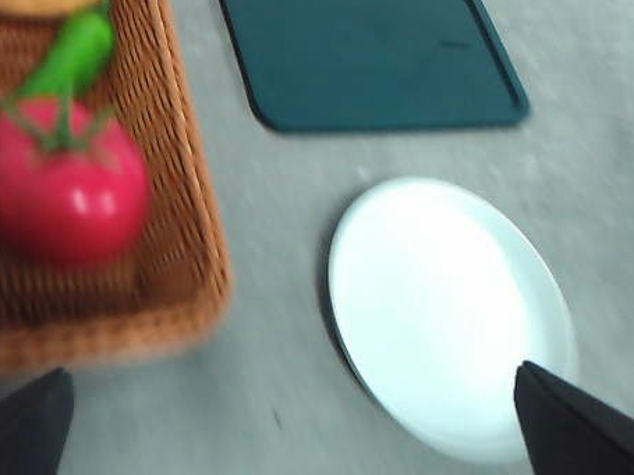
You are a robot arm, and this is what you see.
the spot at pixel (329, 126) camera range - 46 centimeters
sensor-to-spot at pixel (611, 52) distance - 67 centimeters
farther from viewpoint the spot at pixel (612, 460) vs the green pepper located at (64, 63) - the green pepper located at (64, 63)
